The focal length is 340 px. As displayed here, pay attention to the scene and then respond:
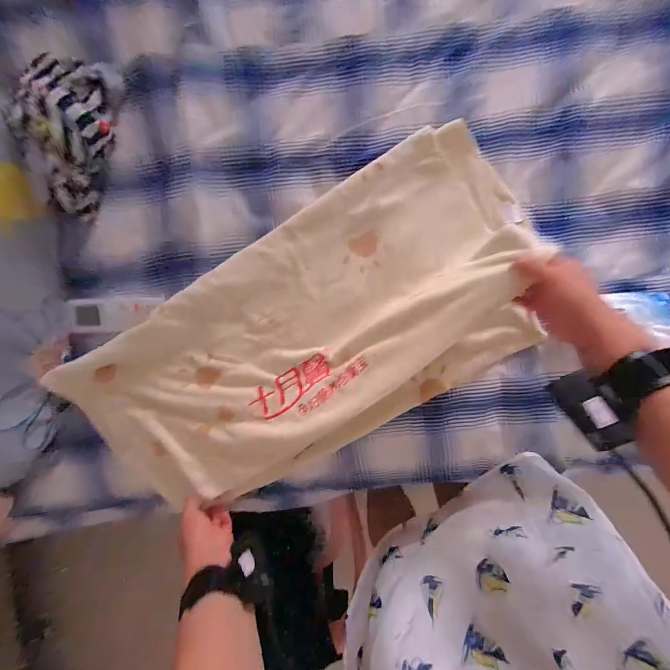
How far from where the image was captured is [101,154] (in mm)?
491

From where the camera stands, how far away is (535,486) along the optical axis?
1.707ft

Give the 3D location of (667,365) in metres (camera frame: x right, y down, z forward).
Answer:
(0.277, 0.025, 0.286)

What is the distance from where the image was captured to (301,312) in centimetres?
53.1

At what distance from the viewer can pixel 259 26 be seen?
507 millimetres

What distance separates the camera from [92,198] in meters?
0.499

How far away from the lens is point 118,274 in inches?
21.61

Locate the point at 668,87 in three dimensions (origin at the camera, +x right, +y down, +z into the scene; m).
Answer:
(0.481, -0.358, 0.497)

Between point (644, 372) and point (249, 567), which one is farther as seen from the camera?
point (249, 567)

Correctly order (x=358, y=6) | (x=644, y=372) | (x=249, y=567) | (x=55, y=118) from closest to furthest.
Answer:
1. (x=644, y=372)
2. (x=249, y=567)
3. (x=55, y=118)
4. (x=358, y=6)

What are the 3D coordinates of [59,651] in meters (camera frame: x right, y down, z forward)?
(-0.637, 0.731, 0.796)

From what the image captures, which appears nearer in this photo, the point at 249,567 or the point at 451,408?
the point at 249,567

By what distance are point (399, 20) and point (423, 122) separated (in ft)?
0.488

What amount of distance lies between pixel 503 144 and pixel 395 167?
0.546ft

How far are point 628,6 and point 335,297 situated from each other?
1.915 ft

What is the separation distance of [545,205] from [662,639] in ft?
1.693

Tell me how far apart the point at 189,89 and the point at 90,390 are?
482 millimetres

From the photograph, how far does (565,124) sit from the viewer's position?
0.507m

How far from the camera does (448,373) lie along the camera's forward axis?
52.8 centimetres

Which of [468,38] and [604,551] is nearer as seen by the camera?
[604,551]

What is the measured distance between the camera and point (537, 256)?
0.382 meters

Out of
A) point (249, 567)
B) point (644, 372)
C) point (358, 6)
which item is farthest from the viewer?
point (358, 6)

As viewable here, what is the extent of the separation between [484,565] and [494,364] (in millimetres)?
283
